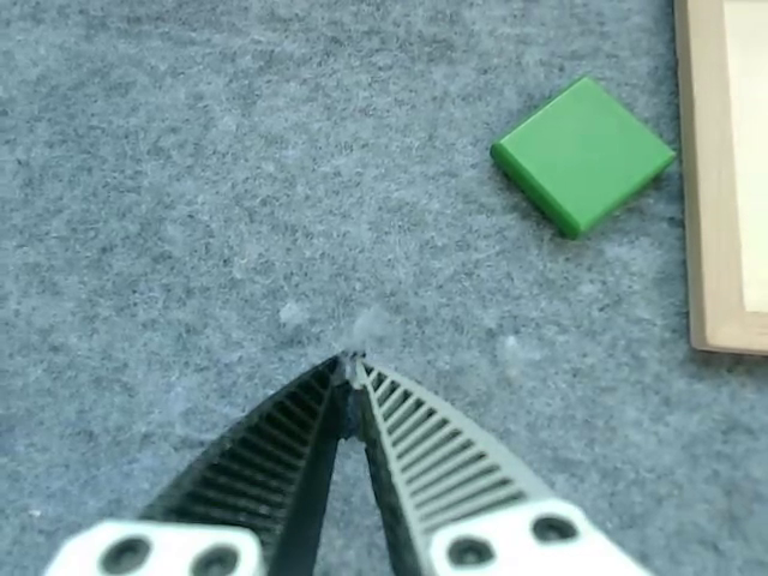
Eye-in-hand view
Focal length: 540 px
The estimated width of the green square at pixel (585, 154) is 3.6 centimetres.
